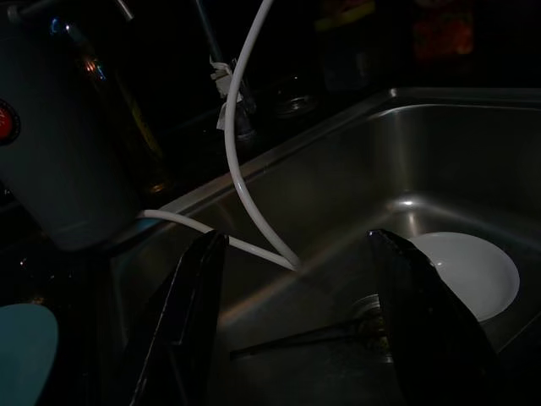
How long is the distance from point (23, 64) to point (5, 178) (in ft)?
0.359

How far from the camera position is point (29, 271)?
0.374 meters

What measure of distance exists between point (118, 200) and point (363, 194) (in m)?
0.358

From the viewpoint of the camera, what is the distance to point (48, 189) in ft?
1.087

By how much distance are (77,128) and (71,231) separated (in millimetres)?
104

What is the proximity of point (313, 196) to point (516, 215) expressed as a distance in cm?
27.7

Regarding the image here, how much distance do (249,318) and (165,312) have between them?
44.0 centimetres

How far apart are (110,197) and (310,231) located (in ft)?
0.930

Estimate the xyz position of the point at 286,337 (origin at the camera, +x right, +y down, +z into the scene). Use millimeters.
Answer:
(15, 175, 450)

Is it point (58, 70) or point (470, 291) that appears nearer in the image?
point (58, 70)

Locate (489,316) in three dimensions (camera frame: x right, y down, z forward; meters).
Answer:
(0.241, 0.126, 0.385)

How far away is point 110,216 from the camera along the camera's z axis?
0.365 meters

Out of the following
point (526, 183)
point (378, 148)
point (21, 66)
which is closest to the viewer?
point (21, 66)

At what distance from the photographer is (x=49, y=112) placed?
0.314m

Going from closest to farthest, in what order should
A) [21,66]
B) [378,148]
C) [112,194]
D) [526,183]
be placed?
1. [21,66]
2. [112,194]
3. [526,183]
4. [378,148]

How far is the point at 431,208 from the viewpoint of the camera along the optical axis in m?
0.549

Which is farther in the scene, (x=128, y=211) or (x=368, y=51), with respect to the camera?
(x=368, y=51)

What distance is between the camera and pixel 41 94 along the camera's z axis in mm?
308

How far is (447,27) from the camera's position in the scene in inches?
20.04

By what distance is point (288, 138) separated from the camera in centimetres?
49.0

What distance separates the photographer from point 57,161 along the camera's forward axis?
1.068 feet

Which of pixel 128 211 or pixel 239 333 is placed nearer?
pixel 128 211

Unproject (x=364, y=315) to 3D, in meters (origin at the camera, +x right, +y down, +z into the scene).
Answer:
(0.118, 0.146, 0.450)
